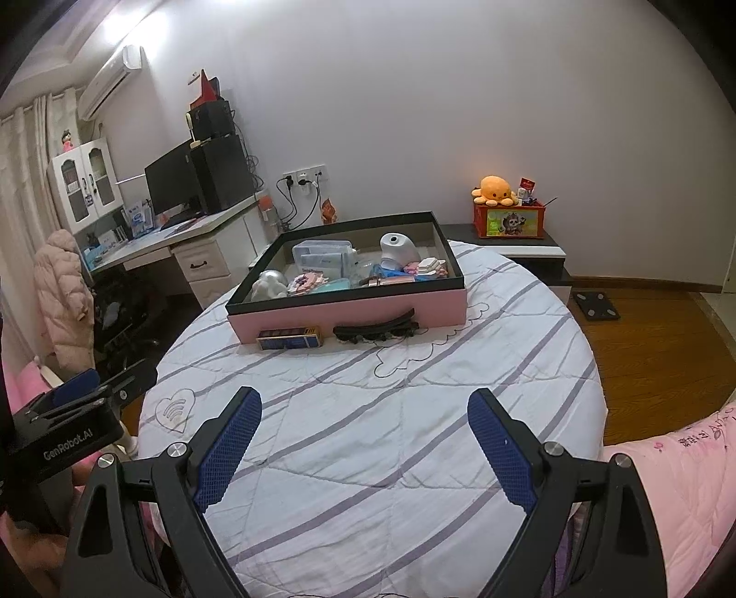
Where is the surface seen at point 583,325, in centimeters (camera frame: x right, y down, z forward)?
(115.4, 5.1, 115.2)

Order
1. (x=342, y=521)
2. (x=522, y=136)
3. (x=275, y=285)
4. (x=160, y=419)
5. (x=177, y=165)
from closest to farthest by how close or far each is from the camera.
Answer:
(x=342, y=521) → (x=160, y=419) → (x=275, y=285) → (x=522, y=136) → (x=177, y=165)

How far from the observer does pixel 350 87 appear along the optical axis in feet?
3.409

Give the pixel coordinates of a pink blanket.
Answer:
(690, 482)

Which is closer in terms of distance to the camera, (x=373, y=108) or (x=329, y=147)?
(x=373, y=108)

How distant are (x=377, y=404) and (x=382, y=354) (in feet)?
0.208

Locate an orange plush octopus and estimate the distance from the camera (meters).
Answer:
[494, 188], 1.047 meters

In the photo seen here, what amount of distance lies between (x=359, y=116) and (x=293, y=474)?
1438 millimetres

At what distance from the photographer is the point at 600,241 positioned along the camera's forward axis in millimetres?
1195

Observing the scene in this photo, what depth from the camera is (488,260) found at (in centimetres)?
40.2

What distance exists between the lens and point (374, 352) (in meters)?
0.297

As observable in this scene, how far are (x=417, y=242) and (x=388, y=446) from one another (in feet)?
1.214

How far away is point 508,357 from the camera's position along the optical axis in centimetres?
25.1

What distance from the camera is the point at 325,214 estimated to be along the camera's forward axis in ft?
4.235

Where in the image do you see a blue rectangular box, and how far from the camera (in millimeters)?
(290, 339), 318 millimeters

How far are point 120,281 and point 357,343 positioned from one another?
6.597 ft

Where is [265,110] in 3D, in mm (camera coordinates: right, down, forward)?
(-514, -1091, 1151)

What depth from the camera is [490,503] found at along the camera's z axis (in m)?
0.149

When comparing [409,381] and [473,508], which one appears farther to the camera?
[409,381]

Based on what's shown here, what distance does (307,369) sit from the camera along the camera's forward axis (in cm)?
29.4
